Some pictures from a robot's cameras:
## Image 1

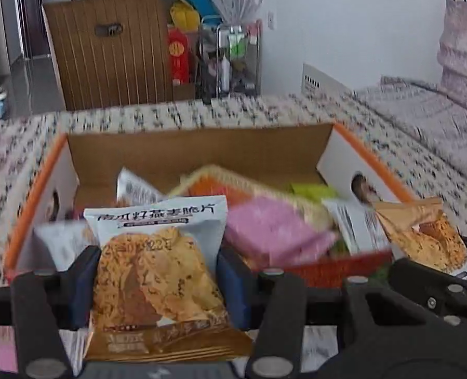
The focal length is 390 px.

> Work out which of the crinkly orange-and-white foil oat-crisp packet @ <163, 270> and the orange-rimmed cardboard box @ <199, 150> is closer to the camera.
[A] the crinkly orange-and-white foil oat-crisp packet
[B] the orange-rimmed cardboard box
A
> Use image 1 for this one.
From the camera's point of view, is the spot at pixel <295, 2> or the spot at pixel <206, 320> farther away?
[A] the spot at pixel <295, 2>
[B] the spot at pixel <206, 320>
A
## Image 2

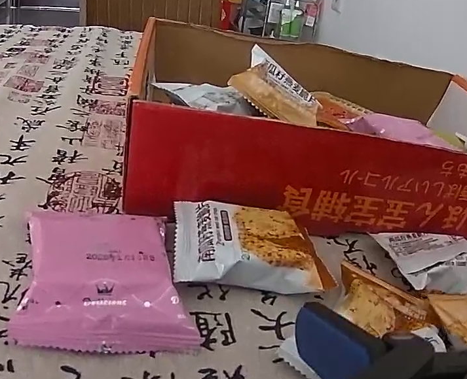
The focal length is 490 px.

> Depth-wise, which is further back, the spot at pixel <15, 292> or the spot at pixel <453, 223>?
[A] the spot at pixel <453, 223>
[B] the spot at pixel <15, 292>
A
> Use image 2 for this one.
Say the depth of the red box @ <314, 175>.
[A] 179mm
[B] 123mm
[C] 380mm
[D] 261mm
D
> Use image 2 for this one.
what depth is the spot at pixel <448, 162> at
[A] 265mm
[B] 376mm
A
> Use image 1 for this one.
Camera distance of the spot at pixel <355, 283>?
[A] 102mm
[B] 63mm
A
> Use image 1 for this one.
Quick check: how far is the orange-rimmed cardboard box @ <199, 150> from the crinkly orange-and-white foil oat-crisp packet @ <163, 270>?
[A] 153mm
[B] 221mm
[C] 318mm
C
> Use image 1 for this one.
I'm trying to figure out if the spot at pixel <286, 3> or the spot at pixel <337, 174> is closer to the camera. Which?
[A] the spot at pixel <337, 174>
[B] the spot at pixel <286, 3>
A
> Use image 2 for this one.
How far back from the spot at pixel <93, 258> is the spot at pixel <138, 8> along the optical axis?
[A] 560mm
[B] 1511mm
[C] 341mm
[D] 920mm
D
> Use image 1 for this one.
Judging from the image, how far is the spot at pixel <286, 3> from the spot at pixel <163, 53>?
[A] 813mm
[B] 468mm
A
